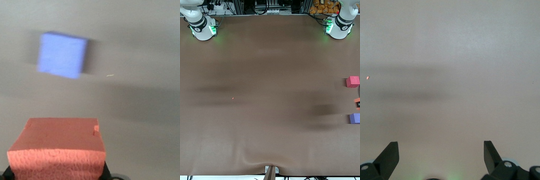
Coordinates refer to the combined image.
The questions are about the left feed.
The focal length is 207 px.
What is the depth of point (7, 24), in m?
0.360
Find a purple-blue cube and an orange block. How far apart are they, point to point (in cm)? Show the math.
Purple-blue cube: at (62, 56), depth: about 30.7 cm
Orange block: at (57, 164), depth: about 11.8 cm
Gap in the image plane: about 9.5 cm
Depth gap = 30.7 - 11.8 = 18.9 cm
Distance = sqrt(gap in the image plane^2 + depth gap^2) = sqrt(9.5^2 + 18.9^2) = 21.2 cm
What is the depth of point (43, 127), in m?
0.151
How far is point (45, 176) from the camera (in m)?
0.119
